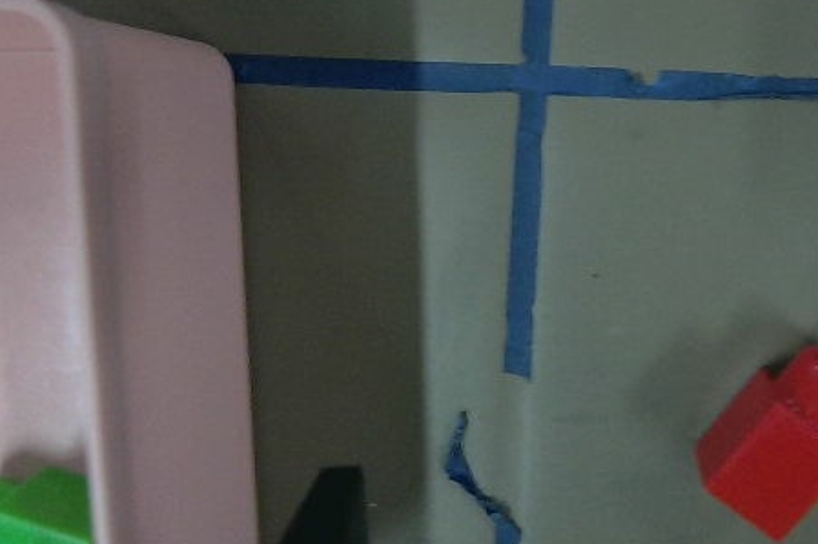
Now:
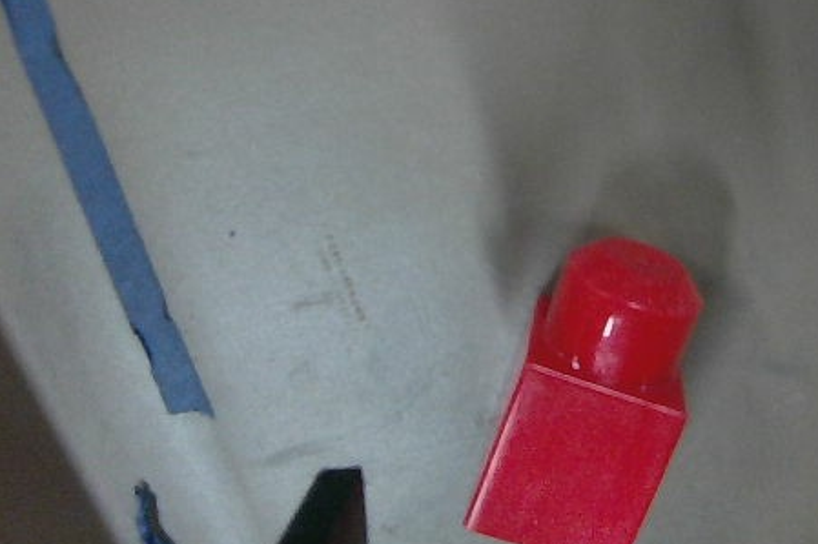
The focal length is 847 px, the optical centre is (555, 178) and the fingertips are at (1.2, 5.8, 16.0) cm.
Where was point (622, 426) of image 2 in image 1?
[816, 453]
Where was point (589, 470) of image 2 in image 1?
[788, 473]
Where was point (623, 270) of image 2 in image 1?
out of view
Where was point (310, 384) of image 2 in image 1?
[599, 380]
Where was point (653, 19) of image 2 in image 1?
out of view
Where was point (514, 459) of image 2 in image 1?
[749, 454]
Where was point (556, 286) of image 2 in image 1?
[791, 361]
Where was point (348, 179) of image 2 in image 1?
[671, 265]
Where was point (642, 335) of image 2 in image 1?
out of view
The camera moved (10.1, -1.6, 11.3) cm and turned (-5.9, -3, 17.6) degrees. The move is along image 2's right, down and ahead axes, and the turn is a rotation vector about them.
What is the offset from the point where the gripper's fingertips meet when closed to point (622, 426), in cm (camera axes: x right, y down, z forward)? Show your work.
Match in image 1: (816, 453)
Lens distortion: small
Without the rotation = (816, 453) rotated by (5.9, 3, -17.6) degrees = (916, 268)
Shift in x = 916 - 622 = 294 px
Pixels from centre = 916 - 555 = 361 px
Depth = (focal length * move right - pixels from centre * move ahead) / shift = (847 * 10.1 - 361 * 11.3) / 294 = (8554.7 - 4079.3) / 294 = 4475.4 / 294 = 15.2 cm
Right of the camera = (x - centre x) * depth / focal length = (622 - 555) * 15.2 / 847 = 1.2 cm
Down from the camera = (y - centre y) * depth / focal length = (426 - 178) * 15.2 / 847 = 4.5 cm
From the fingertips = (right, down, depth) - fingertips = (1.2, 4.5, 15.2) - (1.2, 5.8, 16.0) = (0.0, -1.3, -0.8) cm
Between the fingers? maybe
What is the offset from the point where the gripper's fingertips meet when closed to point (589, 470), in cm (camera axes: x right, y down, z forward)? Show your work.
Match in image 1: (788, 473)
Lens distortion: small
Without the rotation = (788, 473) rotated by (5.9, 3, -17.6) degrees = (894, 295)
Shift in x = 894 - 589 = 305 px
Pixels from centre = 894 - 555 = 339 px
Depth = (focal length * move right - pixels from centre * move ahead) / shift = (847 * 10.1 - 339 * 11.3) / 305 = (8554.7 - 3830.7) / 305 = 4724 / 305 = 15.5 cm
Right of the camera = (x - centre x) * depth / focal length = (589 - 555) * 15.5 / 847 = 0.6 cm
Down from the camera = (y - centre y) * depth / focal length = (470 - 178) * 15.5 / 847 = 5.3 cm
From the fingertips = (right, down, depth) - fingertips = (0.6, 5.3, 15.5) - (1.2, 5.8, 16.0) = (-0.6, -0.5, -0.5) cm
Between the fingers? yes
